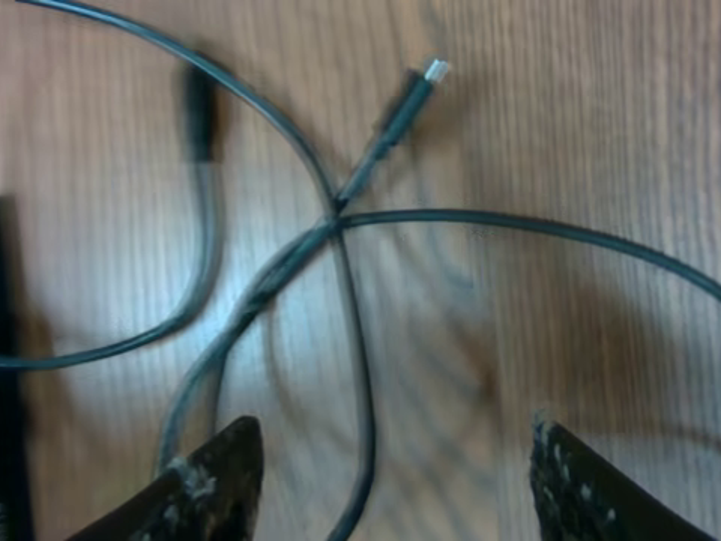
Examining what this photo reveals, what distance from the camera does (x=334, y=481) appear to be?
187mm

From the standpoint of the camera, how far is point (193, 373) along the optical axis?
206mm

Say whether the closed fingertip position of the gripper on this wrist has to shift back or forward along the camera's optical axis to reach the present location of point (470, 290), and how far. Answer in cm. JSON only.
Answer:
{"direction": "forward", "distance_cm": 7.5}

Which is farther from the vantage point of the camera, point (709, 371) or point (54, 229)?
point (54, 229)

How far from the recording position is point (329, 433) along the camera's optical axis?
187mm

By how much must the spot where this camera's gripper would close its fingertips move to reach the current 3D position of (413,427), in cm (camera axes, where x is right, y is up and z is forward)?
(1.3, -2.3, 8.2)

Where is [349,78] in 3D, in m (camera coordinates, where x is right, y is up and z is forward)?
(-0.004, 0.072, 0.184)

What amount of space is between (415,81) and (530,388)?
116 mm

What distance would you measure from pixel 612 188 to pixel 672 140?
0.024m

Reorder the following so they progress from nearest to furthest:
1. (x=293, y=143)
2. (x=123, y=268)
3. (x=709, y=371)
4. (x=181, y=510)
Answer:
(x=181, y=510) < (x=709, y=371) < (x=293, y=143) < (x=123, y=268)

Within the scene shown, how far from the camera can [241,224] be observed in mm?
199

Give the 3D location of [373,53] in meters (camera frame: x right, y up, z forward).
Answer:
(0.005, 0.081, 0.181)

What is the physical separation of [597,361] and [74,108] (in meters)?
0.238

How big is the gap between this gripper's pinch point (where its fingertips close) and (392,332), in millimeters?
85

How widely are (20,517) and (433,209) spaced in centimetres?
21.5

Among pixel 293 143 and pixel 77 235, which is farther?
pixel 77 235

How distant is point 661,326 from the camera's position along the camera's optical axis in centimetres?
15.0

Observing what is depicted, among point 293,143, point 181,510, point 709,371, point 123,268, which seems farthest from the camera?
point 123,268

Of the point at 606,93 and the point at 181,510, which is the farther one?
the point at 606,93

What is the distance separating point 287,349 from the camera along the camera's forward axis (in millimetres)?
193

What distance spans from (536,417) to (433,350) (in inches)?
1.66

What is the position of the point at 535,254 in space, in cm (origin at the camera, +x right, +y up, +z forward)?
(6.0, 0.5, 16.3)

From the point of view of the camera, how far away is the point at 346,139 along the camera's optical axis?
0.607 ft

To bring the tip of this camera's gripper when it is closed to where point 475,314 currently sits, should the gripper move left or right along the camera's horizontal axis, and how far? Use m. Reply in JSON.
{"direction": "right", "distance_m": 0.034}

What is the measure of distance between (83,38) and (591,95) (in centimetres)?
21.4

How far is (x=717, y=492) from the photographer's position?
5.72 inches

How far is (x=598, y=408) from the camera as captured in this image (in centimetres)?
15.7
